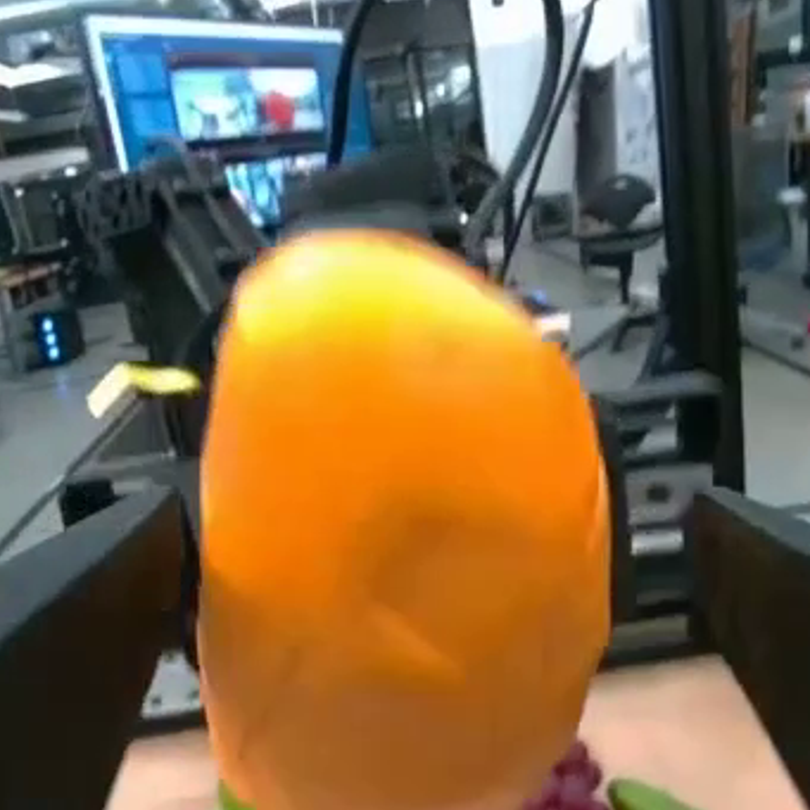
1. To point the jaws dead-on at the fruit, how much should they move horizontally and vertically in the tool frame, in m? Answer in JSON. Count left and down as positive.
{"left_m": 0.005, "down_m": -0.012}
